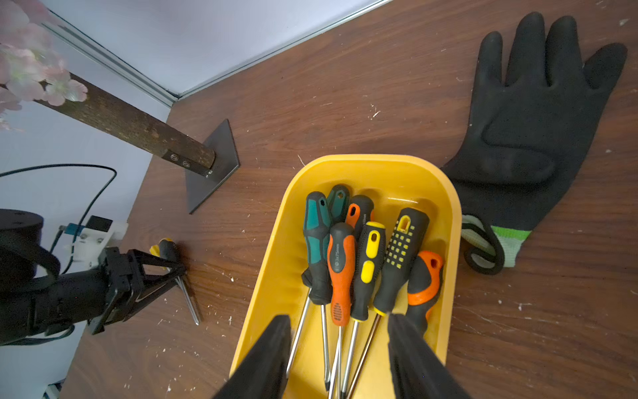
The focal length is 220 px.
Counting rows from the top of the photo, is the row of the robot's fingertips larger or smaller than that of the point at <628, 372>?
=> Smaller.
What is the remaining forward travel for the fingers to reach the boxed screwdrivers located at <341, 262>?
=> 9 cm.
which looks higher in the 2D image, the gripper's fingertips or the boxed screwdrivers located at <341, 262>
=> The boxed screwdrivers located at <341, 262>.
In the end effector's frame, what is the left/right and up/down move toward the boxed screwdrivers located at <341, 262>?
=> Right by 1 cm, then down by 5 cm.
